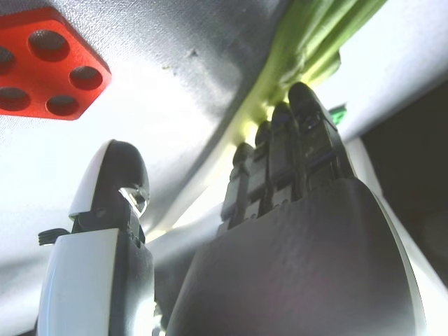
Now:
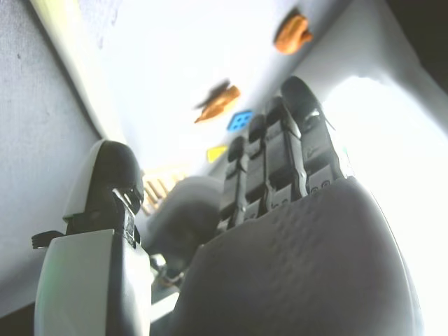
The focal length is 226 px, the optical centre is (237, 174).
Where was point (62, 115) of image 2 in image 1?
[164, 191]
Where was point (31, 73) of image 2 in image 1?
[177, 165]
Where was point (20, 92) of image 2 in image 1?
[159, 175]
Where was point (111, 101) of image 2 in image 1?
[200, 187]
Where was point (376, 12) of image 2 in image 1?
[360, 156]
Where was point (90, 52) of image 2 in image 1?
[222, 161]
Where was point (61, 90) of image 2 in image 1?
[180, 176]
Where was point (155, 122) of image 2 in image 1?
[206, 201]
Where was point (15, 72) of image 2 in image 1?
[171, 164]
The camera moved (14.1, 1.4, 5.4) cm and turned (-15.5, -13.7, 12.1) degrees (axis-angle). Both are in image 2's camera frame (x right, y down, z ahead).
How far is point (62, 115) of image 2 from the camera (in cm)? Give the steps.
Same point in image 1: (164, 191)
Lens distortion: small
Without the rotation = (164, 191) rotated by (15.5, 13.7, -12.1) degrees = (219, 139)
Disparity in x = 219 - 62 = 157 px
Pixels from centre = 219 - 237 = -18 px
Depth = (focal length × move right - pixels from centre × move ahead) / disparity = (226 × 14.1 - (-18) × 5.4) / 157 = (3186.6 - (-97.2)) / 157 = 3283.8 / 157 = 20.9 cm
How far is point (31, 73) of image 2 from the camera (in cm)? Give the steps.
Same point in image 1: (177, 165)
Lens distortion: small
Without the rotation = (177, 165) rotated by (15.5, 13.7, -12.1) degrees = (224, 111)
Disparity in x = 224 - 31 = 193 px
Pixels from centre = 224 - 237 = -13 px
Depth = (focal length × move right - pixels from centre × move ahead) / disparity = (226 × 14.1 - (-13) × 5.4) / 193 = (3186.6 - (-70.2)) / 193 = 3256.8 / 193 = 16.9 cm
